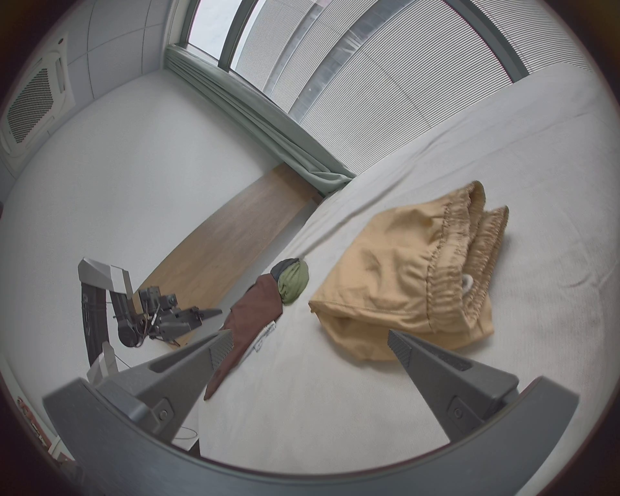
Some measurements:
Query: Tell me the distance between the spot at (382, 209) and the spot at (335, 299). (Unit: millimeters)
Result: The distance is about 307 millimeters.
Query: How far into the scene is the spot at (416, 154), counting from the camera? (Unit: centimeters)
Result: Somewhere near 50.9 centimeters.
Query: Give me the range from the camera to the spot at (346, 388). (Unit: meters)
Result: It's 0.151 meters away.
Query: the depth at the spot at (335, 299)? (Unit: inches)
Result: 8.3 inches from the camera.
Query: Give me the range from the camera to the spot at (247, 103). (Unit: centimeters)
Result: Depth: 99.6 centimeters.
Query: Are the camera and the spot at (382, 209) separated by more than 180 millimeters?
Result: Yep.
